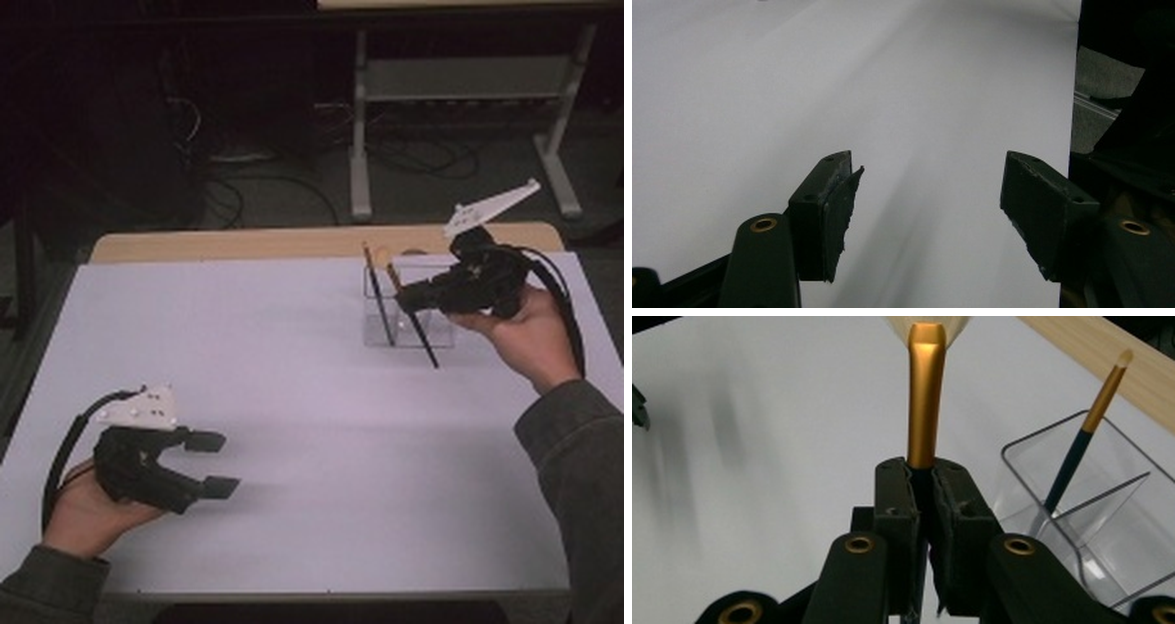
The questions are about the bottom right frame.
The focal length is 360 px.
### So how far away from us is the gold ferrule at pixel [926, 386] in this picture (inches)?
3.5 inches

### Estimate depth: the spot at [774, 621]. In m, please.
0.056 meters

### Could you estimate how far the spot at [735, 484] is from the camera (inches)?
12.5 inches

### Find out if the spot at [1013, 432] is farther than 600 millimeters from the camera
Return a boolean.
false

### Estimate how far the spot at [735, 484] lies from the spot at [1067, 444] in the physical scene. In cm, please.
26.9 centimeters

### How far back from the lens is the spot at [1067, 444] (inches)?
8.5 inches

